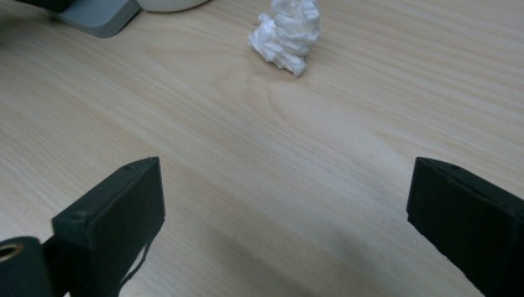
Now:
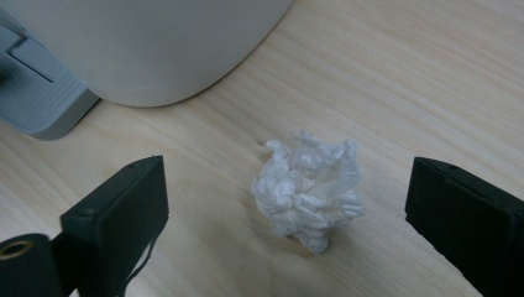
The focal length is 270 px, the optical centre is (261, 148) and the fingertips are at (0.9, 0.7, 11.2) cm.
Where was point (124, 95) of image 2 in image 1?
out of view
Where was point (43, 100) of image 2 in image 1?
[103, 5]
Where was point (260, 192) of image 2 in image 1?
[255, 37]
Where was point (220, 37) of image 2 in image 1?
out of view
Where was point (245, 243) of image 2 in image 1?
[248, 77]
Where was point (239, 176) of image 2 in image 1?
[240, 43]
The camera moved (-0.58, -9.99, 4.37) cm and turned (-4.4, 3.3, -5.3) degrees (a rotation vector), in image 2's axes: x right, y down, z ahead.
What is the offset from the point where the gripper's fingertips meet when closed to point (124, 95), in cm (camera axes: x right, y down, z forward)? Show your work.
In image 1: out of view, so can't triangulate
Depth by eye ≈ 12.7 cm
Right of the camera = (x − centre x) × depth ÷ focal length = (124 − 261) × 12.7 ÷ 270 = -6.4 cm
Down from the camera = (y − centre y) × depth ÷ focal length = (95 − 148) × 12.7 ÷ 270 = -2.5 cm
Offset = (right, down, depth) − fingertips = (-6.4, -2.5, 12.7) − (0.9, 0.7, 11.2) = (-7.3, -3.2, 1.5) cm
Would the fingertips close on that exact spot? no
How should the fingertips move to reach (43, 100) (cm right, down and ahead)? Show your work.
In image 1: (103, 5)
Lens distortion: small
Corrected for the turn = (103, 5) rotated by (4.4, -3.3, 5.3) degrees = (89, -45)
Shift in y = -45 − 100 = -145 px
Pixels from centre = -45 − 148 = -193 px
Depth = (focal length × move down − pixels from centre × move ahead) ÷ shift = (270 × (-9.99) − (-193) × 4.37) ÷ (-145) = (-2697.3 − (-843.41)) ÷ (-145) = -1853.89 ÷ (-145) = 12.8 cm
Right of the camera ≈ -10.5 cm
Down from the camera ≈ -2.3 cm
Offset = (right, down, depth) − fingertips = (-10.5, -2.3, 12.8) − (0.9, 0.7, 11.2) = (-11.4, -3.0, 1.6) cm
Would the fingertips close on that exact spot? no
